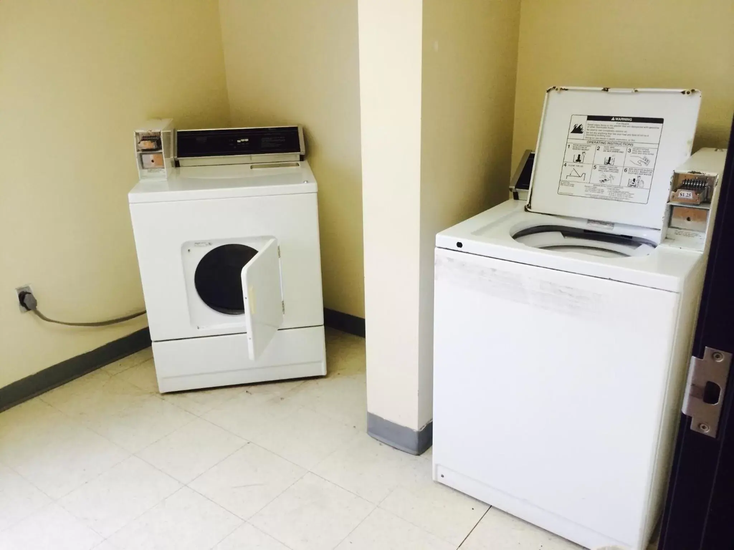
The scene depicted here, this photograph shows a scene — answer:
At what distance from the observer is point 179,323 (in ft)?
7.33

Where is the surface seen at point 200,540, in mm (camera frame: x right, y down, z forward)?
(-468, 747, 1617)

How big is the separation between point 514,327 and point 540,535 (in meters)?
0.62

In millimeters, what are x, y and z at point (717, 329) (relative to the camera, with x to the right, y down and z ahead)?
(399, 62, 656)

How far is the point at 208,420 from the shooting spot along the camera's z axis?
2.16 m

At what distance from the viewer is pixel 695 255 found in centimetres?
135

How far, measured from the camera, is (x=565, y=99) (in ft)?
5.81

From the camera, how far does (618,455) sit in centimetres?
140

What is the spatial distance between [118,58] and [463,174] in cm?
154

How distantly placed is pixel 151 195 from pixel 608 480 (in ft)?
5.57

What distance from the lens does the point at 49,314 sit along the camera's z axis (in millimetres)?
2322

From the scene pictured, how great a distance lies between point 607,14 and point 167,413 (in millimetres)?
2066

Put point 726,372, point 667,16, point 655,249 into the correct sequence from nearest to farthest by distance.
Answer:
point 726,372 < point 655,249 < point 667,16

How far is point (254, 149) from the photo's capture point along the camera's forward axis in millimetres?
2428

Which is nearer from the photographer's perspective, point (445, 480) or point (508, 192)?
point (445, 480)

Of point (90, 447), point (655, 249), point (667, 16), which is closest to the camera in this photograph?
point (655, 249)

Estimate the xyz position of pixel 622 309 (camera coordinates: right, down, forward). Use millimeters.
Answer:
(577, 77, 1300)

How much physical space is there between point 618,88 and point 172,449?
1852 mm

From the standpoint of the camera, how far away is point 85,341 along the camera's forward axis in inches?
97.0

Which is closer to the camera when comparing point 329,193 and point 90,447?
point 90,447

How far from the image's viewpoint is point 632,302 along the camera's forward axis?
1.28m

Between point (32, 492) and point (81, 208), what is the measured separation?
1108 millimetres

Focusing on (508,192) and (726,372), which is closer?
(726,372)
